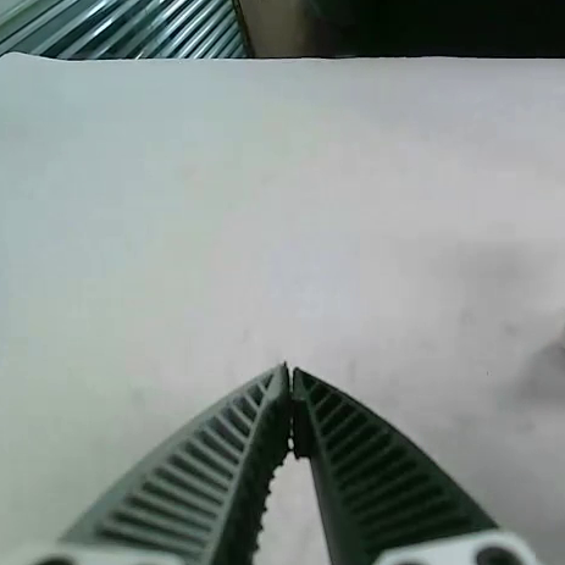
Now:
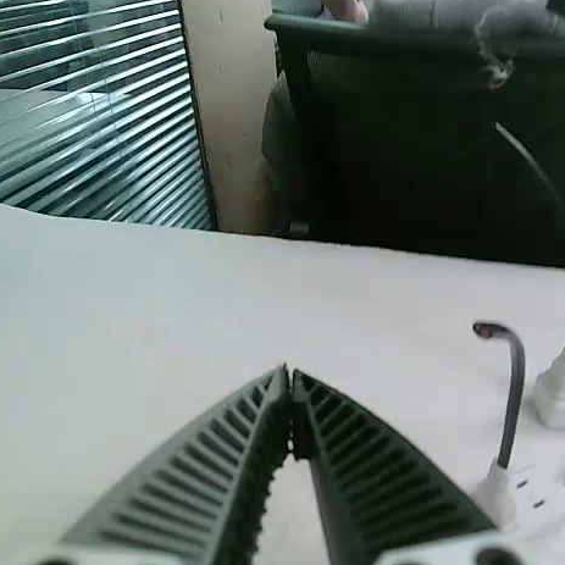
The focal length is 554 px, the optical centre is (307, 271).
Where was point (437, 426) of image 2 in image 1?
[531, 246]
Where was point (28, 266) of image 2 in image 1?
[44, 116]
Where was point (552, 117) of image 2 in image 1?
out of view
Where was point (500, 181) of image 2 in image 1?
out of view
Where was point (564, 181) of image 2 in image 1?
out of view
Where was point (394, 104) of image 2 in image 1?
out of view
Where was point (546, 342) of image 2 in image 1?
out of view
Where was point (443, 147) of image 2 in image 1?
out of view
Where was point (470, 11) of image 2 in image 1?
out of view
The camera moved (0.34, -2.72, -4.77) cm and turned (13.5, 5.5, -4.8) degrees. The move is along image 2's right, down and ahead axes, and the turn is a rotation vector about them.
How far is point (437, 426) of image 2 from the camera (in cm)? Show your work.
In image 1: (531, 246)
Lens distortion: small
Without the rotation = (531, 246) rotated by (-13.5, -5.5, 4.8) degrees = (471, 393)
Shift in x = 471 − 437 = 34 px
Pixels from centre = 471 − 307 = 164 px
Depth = (focal length × move right − pixels from centre × move ahead) / shift = (554 × 0.34 − 164 × (-4.77)) / 34 = (188.36 − (-782.28)) / 34 = 970.64 / 34 = 28.5 cm
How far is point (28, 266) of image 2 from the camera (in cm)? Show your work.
In image 1: (44, 116)
Lens distortion: small
Without the rotation = (44, 116) rotated by (-13.5, -5.5, 4.8) degrees = (-3, 223)
Shift in y = 223 − 266 = -43 px
Pixels from centre = 223 − 271 = -48 px
Depth = (focal length × move down − pixels from centre × move ahead) / shift = (554 × (-2.72) − (-48) × (-4.77)) / (-43) = (-1506.88 − 228.96) / (-43) = -1735.84 / (-43) = 40.4 cm
